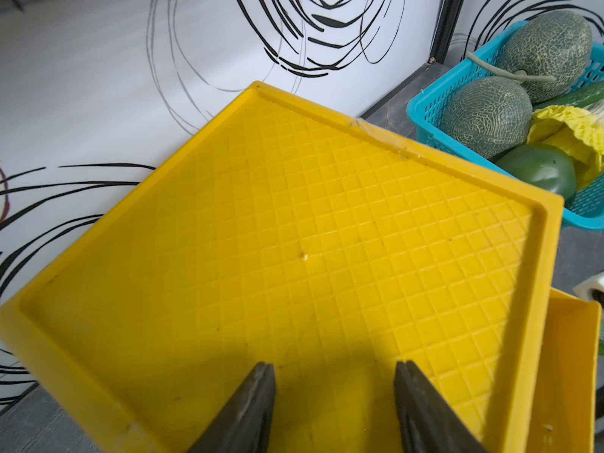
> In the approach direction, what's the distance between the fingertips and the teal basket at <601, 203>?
201 mm.
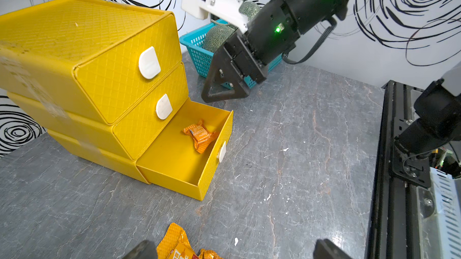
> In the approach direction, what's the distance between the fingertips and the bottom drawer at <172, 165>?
249 mm.
